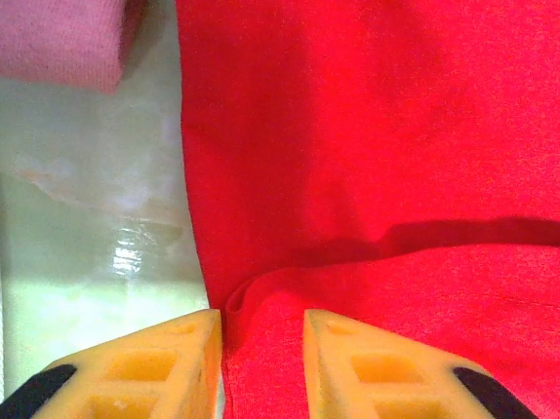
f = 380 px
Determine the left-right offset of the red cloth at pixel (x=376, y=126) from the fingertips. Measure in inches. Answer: right by 1.1
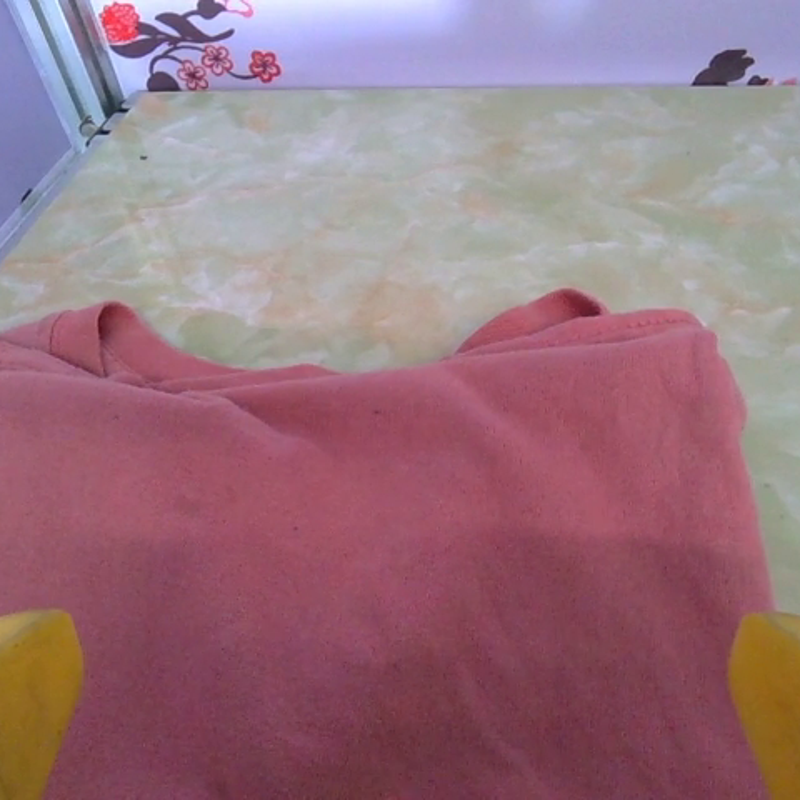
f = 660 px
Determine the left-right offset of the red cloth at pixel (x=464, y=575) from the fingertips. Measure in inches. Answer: right by 0.5
